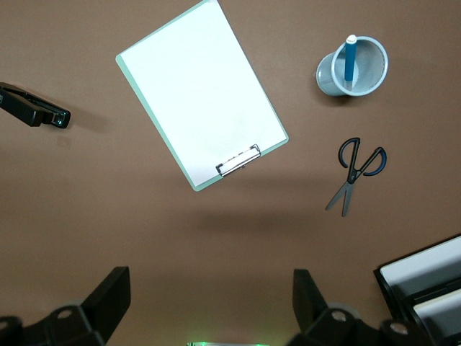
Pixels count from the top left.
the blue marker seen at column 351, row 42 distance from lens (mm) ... 413
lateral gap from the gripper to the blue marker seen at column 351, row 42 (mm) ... right by 191
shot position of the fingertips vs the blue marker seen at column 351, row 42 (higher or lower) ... lower
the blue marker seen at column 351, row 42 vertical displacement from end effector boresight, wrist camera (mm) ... up by 225
